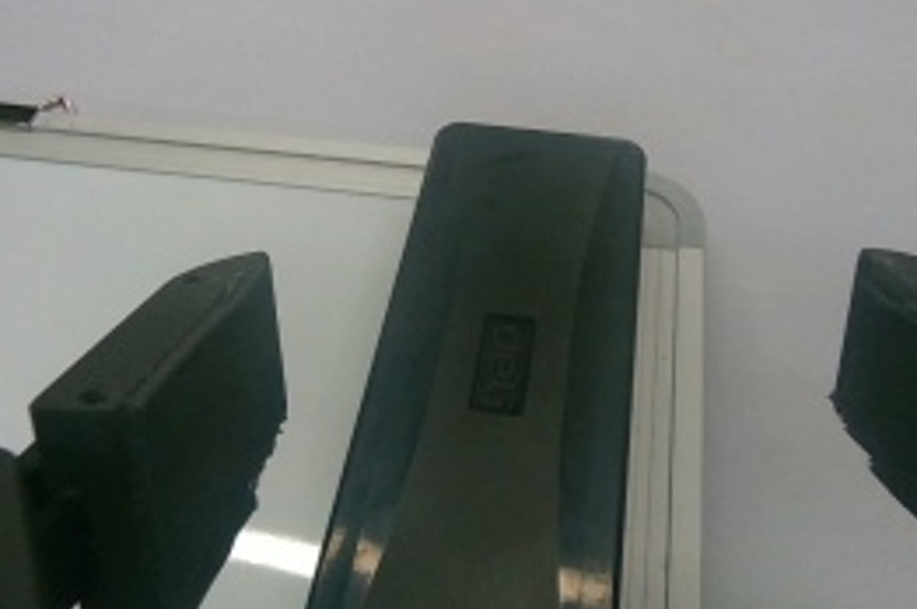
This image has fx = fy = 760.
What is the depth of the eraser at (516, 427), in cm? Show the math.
Physical size ≈ 5.0 cm
Endpoints: (357, 418), (629, 435)
Size in pixels = √((629 - 357)² + (435 - 418)²) = 273 px
Distance = focal length × physical size / size in pixels = 760 × 5.0 / 273 = 13.9 cm
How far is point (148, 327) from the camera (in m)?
0.08
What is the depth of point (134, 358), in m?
0.07
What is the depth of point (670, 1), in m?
0.27
